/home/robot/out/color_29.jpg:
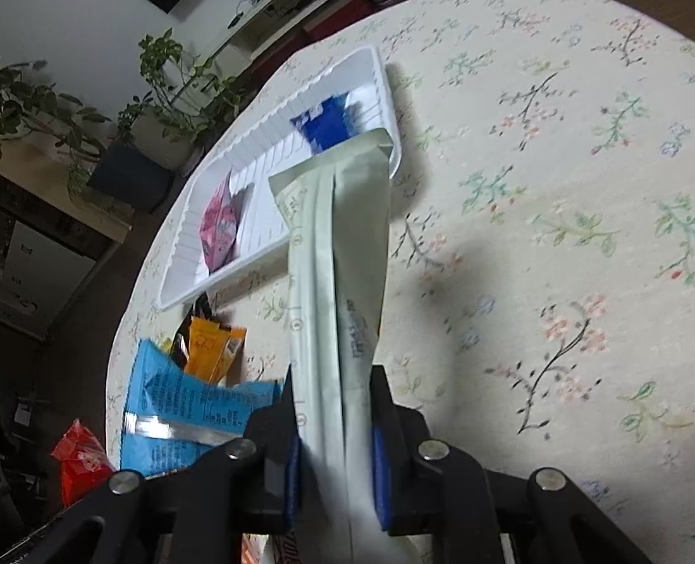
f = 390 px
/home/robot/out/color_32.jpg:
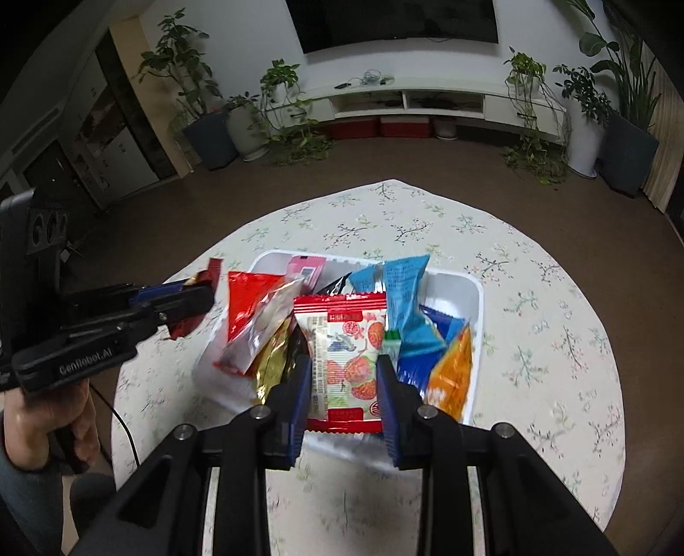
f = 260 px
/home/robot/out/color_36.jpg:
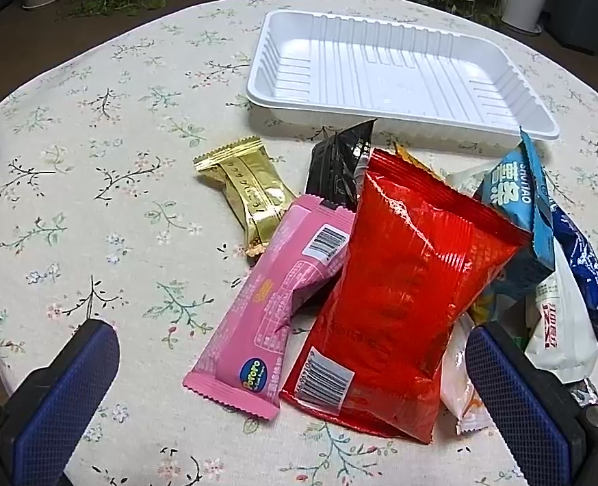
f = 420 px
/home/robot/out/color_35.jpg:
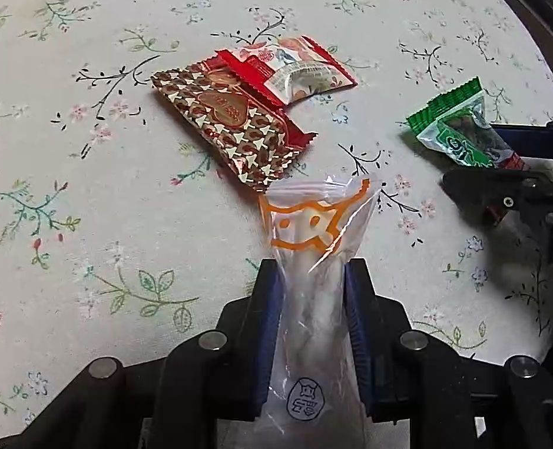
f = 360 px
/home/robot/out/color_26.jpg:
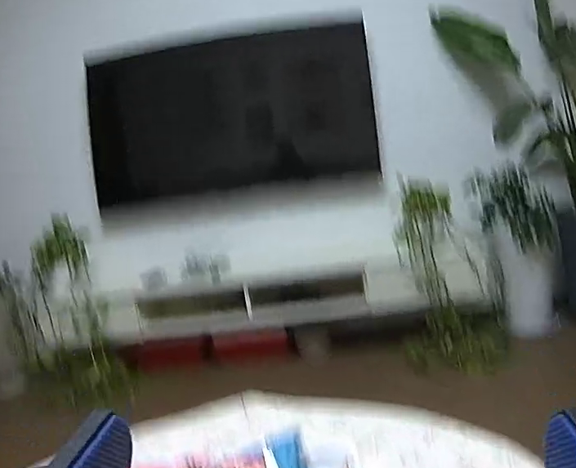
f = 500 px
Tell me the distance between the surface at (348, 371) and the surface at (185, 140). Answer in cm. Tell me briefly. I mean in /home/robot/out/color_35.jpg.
Around 11.6 cm.
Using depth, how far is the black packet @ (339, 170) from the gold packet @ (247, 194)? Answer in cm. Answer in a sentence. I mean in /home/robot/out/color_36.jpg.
I get 5.8 cm.
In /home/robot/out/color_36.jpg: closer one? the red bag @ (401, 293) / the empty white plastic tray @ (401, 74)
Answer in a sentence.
The red bag is closer to the camera.
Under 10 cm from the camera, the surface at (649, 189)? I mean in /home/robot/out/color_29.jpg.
No.
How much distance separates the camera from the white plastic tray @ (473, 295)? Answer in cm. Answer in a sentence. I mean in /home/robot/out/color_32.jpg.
I'd estimate 24.2 cm.
